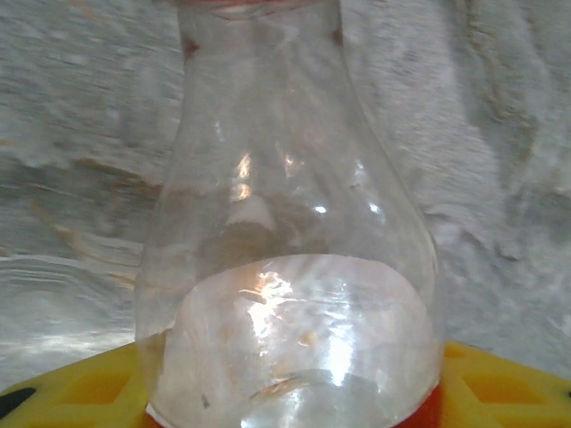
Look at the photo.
Q1. Compared to the point at [136, 199], how much farther from the lens is the point at [560, 52]?
A1. Around 0.094 meters.

Q2. Judging from the image, how far is the point at [136, 199] from the point at [568, 365]?
A2. Around 0.459 meters.

Q3. What's the range from the camera to the point at [46, 94]?
A3. Around 0.116 meters.

Q4. how far apart the point at [63, 227] and the point at [437, 374]
A4. Around 0.124 meters.

Q5. What's the range from the camera to the point at [63, 227]?
A5. Around 0.127 meters.

Q6. Which is closest to the camera between the point at [568, 365] and the point at [471, 159]?
A6. The point at [471, 159].

Q7. Tell me the distance between the point at [560, 52] and the point at [471, 159].
A7. Around 0.098 meters.

